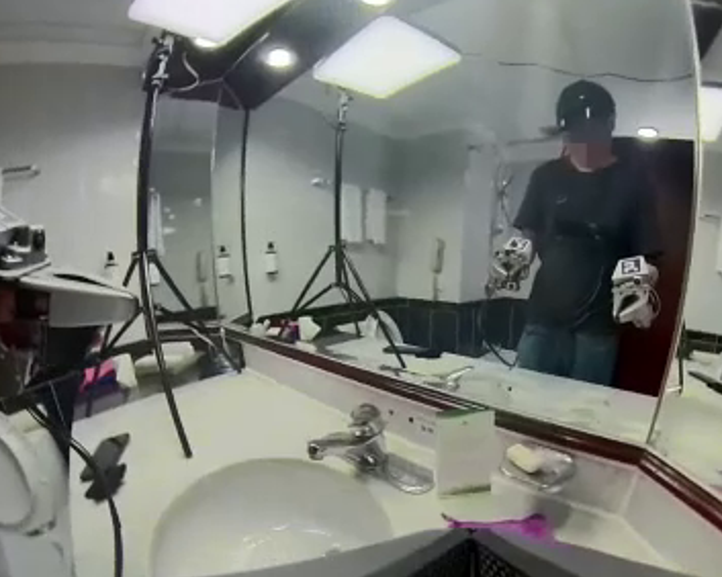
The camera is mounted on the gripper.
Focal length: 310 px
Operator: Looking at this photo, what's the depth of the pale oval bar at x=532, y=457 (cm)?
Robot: The distance between the lens and the pale oval bar at x=532, y=457 is 34.7 cm.
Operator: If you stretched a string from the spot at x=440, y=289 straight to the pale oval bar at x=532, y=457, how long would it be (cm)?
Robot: The spot at x=440, y=289 and the pale oval bar at x=532, y=457 sit about 189.9 cm from each other.
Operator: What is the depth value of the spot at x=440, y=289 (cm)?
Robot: The camera is separated from the spot at x=440, y=289 by 220.2 cm.
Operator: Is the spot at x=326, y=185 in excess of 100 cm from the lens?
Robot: yes
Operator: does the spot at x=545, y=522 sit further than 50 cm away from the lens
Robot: no
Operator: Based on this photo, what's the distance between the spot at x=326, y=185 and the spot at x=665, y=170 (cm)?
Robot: The direct distance between the spot at x=326, y=185 and the spot at x=665, y=170 works out to 186.4 cm.
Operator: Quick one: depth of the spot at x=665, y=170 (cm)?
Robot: The z-distance from the camera to the spot at x=665, y=170 is 101.2 cm.
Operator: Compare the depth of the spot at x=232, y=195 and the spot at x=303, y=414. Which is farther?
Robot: Comparing the spot at x=232, y=195 with the spot at x=303, y=414, the object at greater depth is the spot at x=232, y=195.
